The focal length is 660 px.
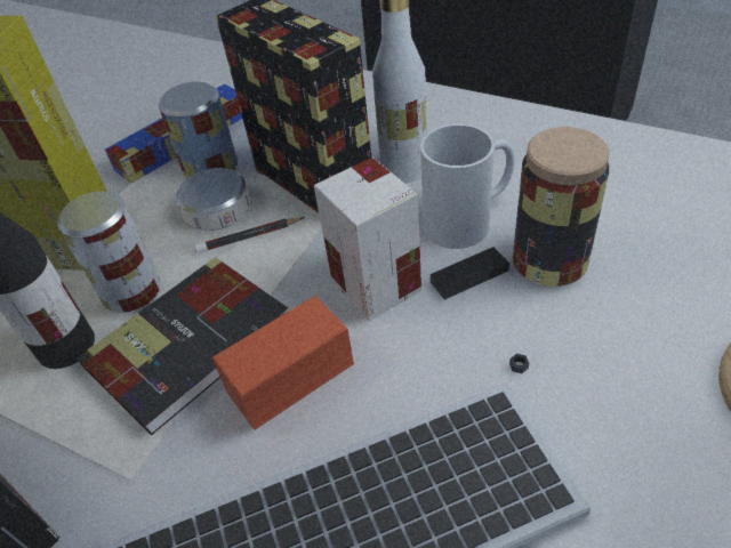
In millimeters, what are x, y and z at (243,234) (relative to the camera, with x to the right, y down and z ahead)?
(-142, -46, 774)

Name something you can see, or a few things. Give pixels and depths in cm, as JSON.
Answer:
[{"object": "bottle", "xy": [399, 94], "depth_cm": 73.8}, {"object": "can", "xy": [110, 250], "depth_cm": 65.0}, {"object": "box", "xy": [296, 94], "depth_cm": 68.2}]

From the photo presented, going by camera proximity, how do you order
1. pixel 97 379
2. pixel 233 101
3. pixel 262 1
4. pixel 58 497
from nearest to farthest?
pixel 58 497 → pixel 97 379 → pixel 262 1 → pixel 233 101

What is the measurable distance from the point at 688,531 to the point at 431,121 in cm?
59.8

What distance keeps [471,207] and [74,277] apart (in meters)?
0.457

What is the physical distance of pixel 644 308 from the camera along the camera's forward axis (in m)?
0.661

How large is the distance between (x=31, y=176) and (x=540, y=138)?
505 mm

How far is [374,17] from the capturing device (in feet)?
6.292

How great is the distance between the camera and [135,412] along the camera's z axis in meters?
0.607

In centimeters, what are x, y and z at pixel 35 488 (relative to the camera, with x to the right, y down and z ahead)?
(-29.2, 19.0, 58.6)

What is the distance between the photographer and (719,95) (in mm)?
2229

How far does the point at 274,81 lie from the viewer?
0.703 m

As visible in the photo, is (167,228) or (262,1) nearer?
(262,1)

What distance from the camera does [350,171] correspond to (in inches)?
25.08

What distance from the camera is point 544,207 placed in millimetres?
616

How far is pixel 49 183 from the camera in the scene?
2.201 feet

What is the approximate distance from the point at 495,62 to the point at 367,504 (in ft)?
5.080

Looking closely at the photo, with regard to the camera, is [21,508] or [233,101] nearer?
[21,508]
